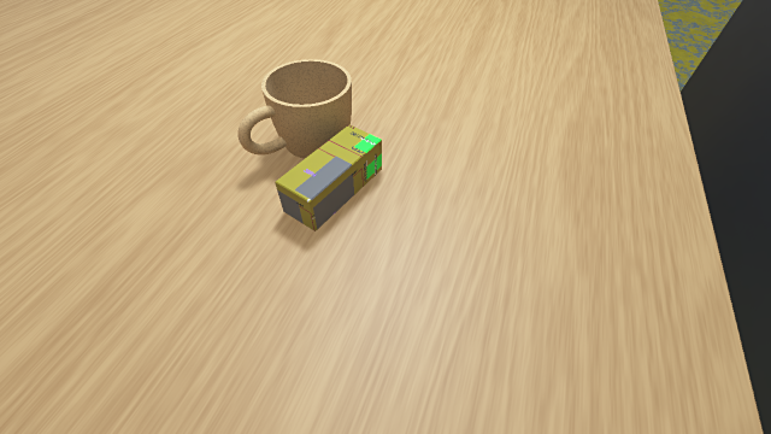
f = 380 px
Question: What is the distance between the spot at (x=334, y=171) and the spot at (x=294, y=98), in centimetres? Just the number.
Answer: 12

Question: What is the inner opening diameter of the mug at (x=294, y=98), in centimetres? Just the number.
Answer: 7

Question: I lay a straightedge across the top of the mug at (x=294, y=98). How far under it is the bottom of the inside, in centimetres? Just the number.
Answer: 6

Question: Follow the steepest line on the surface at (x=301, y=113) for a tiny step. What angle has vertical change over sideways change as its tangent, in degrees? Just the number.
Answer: 89

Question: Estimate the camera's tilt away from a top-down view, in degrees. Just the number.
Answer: 40

